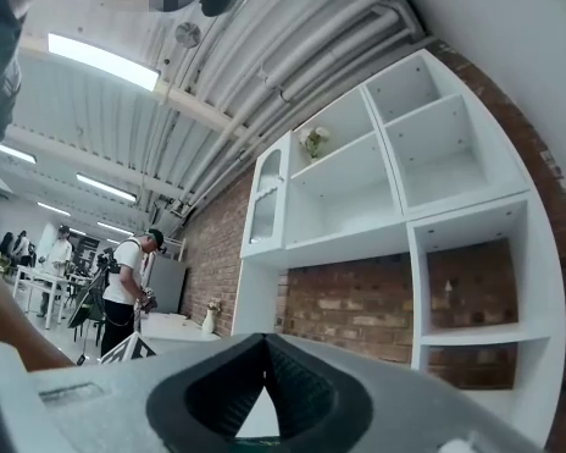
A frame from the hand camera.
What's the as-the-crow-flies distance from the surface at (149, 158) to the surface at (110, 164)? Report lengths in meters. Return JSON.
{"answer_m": 0.89}

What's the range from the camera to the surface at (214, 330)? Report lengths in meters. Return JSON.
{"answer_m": 1.45}

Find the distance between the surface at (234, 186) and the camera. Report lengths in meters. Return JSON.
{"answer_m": 2.31}

